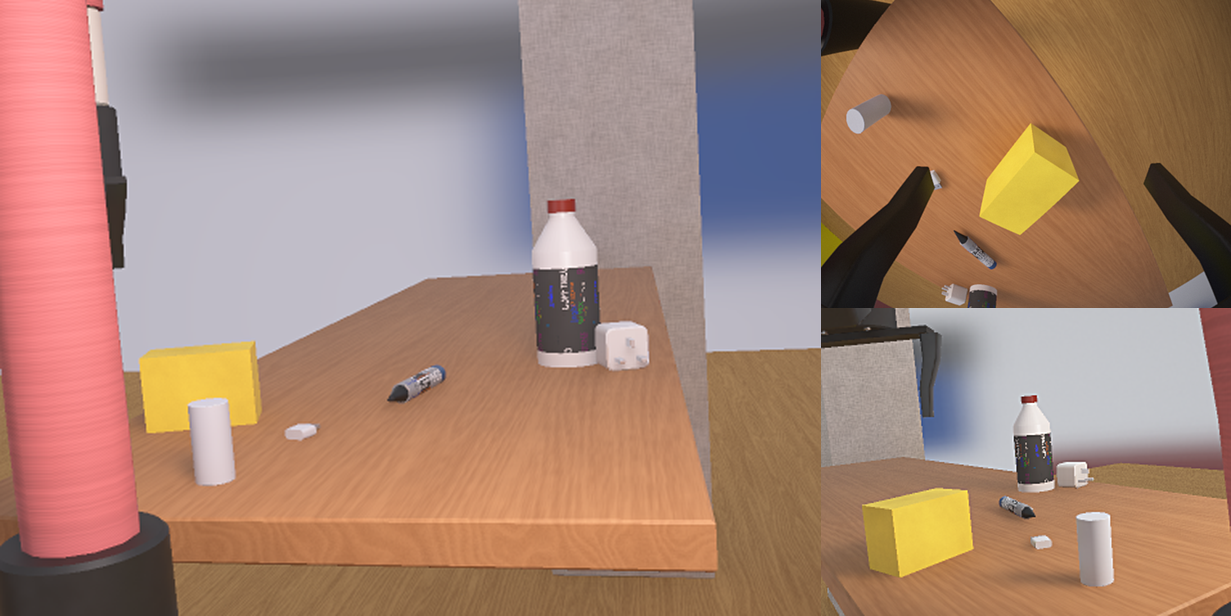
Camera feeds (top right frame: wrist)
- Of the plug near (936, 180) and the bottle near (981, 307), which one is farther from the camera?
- the bottle
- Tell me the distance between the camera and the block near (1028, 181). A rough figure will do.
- about 19 cm
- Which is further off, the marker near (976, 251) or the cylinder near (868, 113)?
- the marker
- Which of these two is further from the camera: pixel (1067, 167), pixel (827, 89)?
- pixel (827, 89)
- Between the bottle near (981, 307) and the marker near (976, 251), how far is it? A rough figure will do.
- about 19 cm
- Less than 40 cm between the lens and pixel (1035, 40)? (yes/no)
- no
